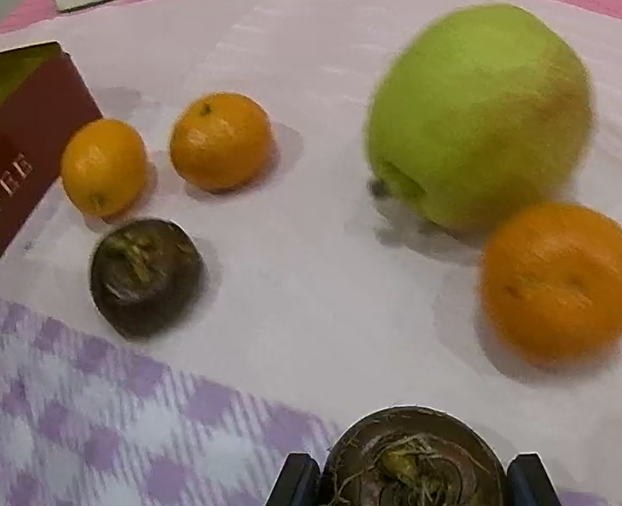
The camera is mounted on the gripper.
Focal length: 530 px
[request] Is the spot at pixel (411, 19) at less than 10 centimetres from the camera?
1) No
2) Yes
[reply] 1) No
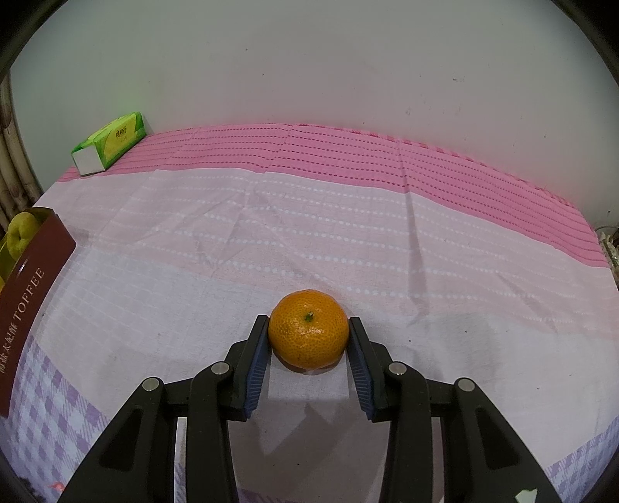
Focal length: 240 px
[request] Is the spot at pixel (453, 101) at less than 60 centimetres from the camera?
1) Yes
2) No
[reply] 1) Yes
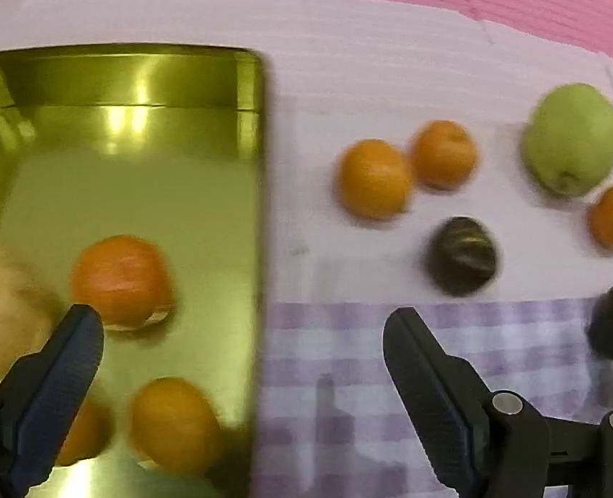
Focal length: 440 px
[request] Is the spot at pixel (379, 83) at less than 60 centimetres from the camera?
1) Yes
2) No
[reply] 1) Yes
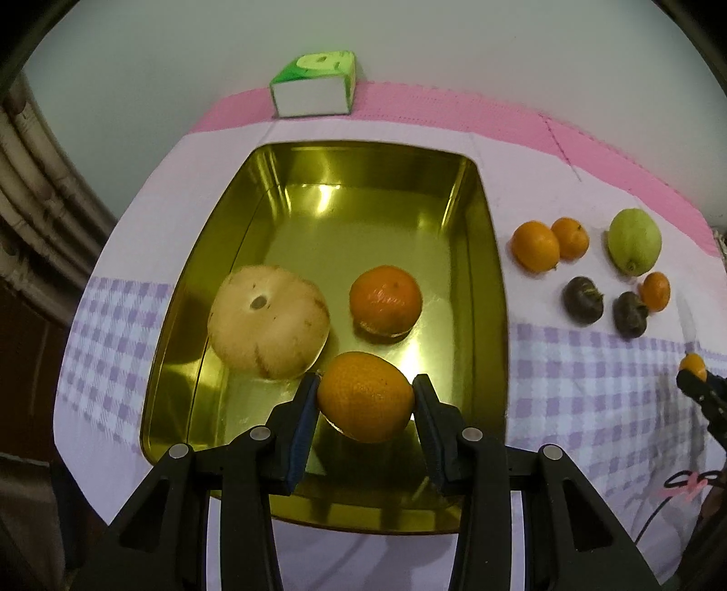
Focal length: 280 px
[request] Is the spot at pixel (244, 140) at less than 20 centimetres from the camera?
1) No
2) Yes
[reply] 1) No
